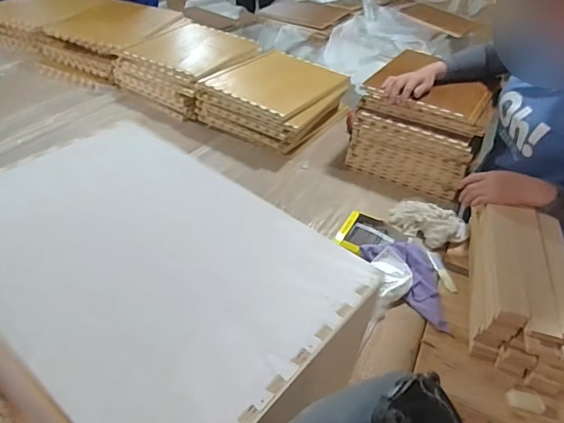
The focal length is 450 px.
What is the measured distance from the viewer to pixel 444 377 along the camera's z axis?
72.6 cm

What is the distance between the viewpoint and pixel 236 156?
1142mm

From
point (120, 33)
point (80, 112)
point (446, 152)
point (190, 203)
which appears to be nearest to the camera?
point (190, 203)

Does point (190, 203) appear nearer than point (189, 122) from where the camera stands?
Yes

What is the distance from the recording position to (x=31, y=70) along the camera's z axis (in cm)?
136.1

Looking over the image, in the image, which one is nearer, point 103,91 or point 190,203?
point 190,203

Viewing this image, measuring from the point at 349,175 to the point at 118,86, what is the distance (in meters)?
0.74

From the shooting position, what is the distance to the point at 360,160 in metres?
1.13

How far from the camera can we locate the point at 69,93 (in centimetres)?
130.9

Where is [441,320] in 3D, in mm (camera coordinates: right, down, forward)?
(283, 194, 802)

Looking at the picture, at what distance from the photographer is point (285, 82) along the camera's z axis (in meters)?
1.30

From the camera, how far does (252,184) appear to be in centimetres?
105.7

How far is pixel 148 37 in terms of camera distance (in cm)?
141.8

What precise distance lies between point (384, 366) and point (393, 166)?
522 mm

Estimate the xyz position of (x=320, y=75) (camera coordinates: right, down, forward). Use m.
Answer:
(0.113, -0.396, 1.317)

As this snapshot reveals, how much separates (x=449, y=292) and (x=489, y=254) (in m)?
0.12

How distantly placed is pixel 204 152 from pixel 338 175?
0.34 metres

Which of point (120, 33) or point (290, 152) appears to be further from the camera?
point (120, 33)

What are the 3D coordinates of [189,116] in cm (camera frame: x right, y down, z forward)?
(-25.4, -26.3, 125.0)

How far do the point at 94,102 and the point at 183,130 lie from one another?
0.28 metres

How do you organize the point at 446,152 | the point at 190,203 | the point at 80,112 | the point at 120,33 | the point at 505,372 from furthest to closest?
the point at 120,33
the point at 80,112
the point at 446,152
the point at 505,372
the point at 190,203

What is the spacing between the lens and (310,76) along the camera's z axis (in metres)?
1.31

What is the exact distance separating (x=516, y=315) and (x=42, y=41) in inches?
58.89
